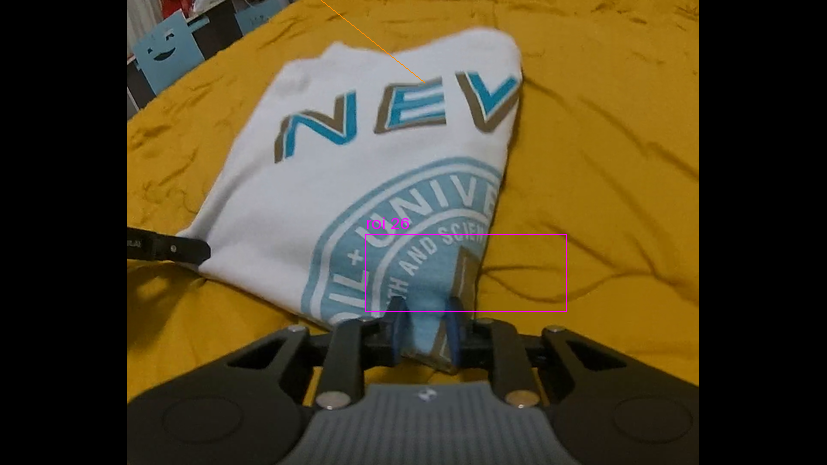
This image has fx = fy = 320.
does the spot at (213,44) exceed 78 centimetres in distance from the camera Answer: Yep
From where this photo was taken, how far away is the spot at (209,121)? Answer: I'd say 34.6 centimetres.
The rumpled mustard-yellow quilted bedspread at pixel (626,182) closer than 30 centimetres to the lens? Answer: Yep
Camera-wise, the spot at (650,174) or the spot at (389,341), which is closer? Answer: It looks like the spot at (389,341) is nearer.
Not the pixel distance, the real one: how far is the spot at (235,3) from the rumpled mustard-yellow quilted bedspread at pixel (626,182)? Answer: Best guess: 217.4 centimetres.
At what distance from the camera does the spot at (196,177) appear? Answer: Approximately 25.7 centimetres.
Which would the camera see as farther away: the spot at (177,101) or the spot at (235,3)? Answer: The more distant is the spot at (235,3).
